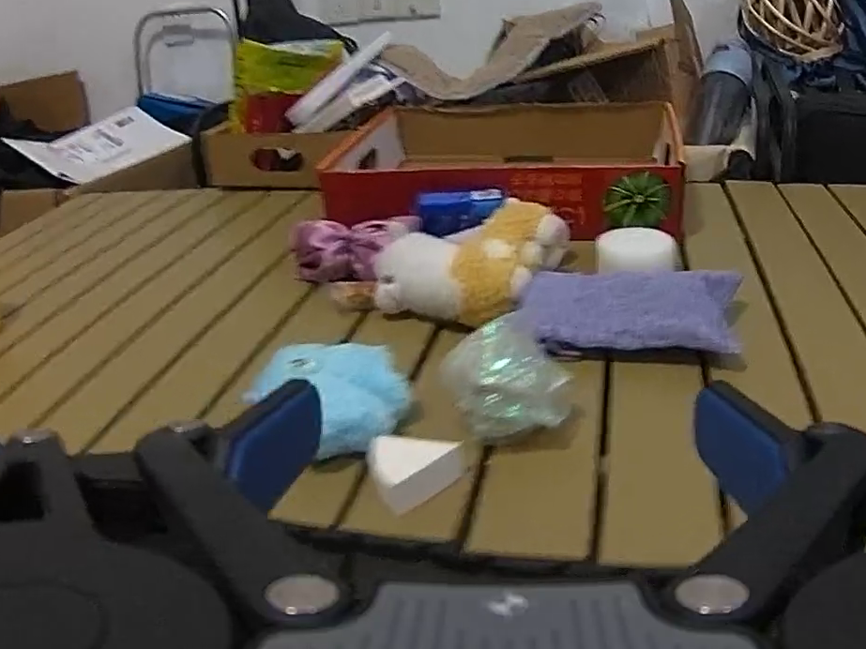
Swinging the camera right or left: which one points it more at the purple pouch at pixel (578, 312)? Right.
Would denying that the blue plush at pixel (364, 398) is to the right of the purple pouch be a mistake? No.
